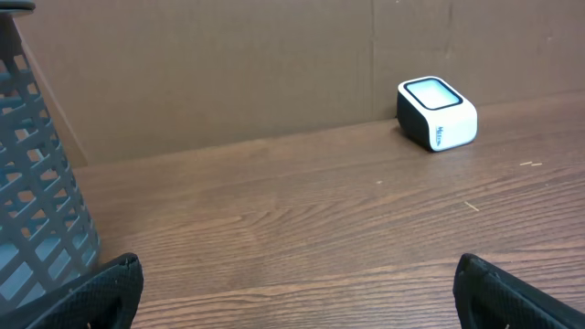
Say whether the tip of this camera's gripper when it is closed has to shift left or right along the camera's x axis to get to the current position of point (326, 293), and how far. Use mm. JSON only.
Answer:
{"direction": "right", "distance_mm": 32}

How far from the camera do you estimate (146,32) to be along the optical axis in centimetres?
55.2

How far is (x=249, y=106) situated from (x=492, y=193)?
0.455 metres

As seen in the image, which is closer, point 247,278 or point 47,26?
point 247,278

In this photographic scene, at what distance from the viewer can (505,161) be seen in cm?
43.4

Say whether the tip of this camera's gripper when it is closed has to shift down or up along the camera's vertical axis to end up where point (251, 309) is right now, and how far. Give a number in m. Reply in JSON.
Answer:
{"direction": "down", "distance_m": 0.103}

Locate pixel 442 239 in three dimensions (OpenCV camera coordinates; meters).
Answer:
(0.161, 0.081, 0.321)

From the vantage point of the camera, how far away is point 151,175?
559 mm

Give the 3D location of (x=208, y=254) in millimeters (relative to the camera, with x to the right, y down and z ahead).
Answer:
(-102, 106, 352)

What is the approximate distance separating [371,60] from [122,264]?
0.583m

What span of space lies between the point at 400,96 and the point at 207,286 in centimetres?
42.7

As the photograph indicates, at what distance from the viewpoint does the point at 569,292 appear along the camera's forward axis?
251 mm

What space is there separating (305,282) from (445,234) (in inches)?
6.46

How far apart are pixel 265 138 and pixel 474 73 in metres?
0.446

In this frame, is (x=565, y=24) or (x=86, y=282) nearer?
(x=86, y=282)

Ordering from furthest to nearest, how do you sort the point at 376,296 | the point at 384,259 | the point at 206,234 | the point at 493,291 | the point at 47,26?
the point at 47,26
the point at 206,234
the point at 384,259
the point at 376,296
the point at 493,291

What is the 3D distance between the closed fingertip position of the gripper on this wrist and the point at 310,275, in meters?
0.226

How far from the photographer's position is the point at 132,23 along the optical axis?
54.4cm

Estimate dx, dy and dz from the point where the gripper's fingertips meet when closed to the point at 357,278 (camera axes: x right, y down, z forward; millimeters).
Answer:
(64, 78, 199)

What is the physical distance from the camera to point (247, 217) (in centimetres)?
40.3

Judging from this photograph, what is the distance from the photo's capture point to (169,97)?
0.612 meters

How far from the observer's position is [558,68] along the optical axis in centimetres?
59.2

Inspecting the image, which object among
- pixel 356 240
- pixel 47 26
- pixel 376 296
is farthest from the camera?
pixel 47 26

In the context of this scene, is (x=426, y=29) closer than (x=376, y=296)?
No

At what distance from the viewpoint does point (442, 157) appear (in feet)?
1.528

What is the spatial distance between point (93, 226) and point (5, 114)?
0.475 feet

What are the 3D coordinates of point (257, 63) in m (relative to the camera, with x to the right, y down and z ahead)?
(-0.073, -0.200, 0.581)
